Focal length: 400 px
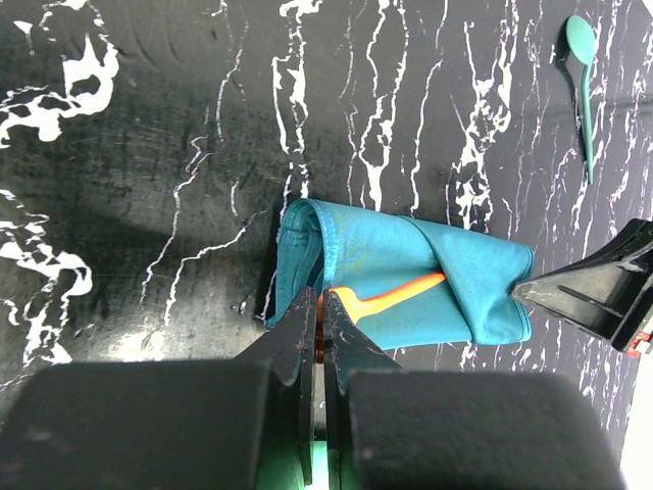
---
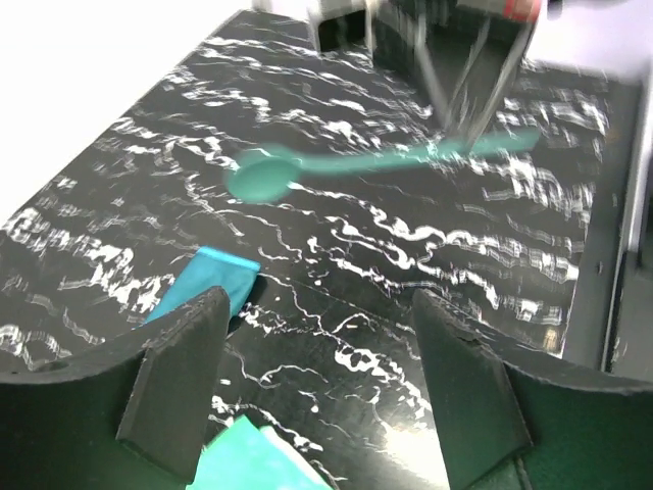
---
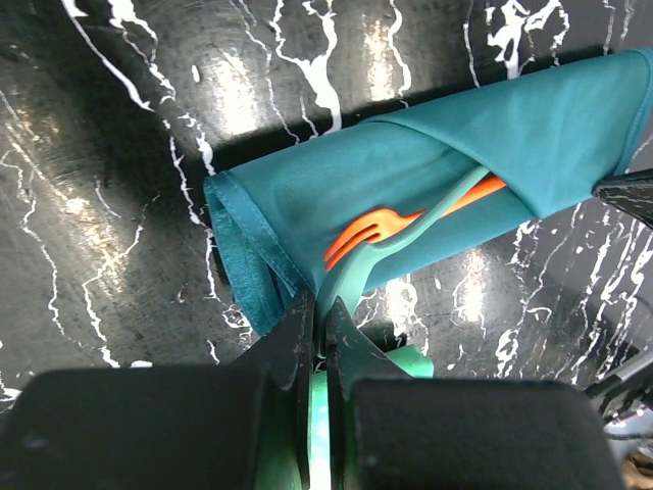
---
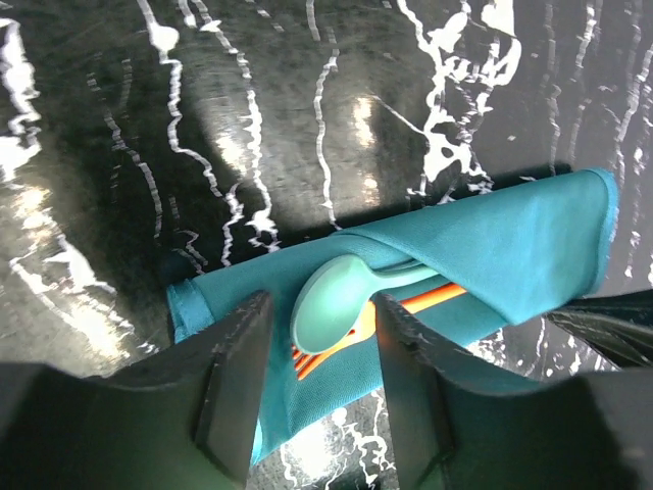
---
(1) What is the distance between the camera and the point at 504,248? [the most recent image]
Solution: approx. 20 cm
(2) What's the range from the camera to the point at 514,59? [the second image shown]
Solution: approx. 23 cm
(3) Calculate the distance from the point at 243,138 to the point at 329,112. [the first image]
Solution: approx. 5 cm
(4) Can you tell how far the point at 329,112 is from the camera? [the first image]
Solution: approx. 21 cm
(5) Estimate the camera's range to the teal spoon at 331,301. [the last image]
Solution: approx. 15 cm
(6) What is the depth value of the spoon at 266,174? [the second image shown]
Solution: approx. 55 cm
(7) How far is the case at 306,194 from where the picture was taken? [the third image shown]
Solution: approx. 16 cm
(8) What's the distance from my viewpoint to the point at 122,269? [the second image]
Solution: approx. 49 cm
